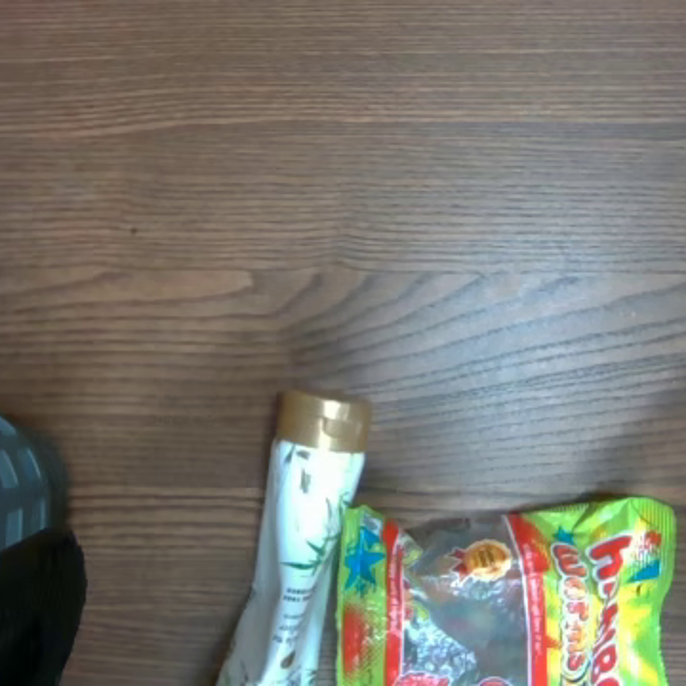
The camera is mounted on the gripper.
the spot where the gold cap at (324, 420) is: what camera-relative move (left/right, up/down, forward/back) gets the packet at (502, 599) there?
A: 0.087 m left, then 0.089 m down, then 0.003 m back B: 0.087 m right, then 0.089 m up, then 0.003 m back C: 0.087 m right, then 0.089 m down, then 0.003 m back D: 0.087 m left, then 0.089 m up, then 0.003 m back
D
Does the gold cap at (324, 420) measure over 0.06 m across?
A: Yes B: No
B
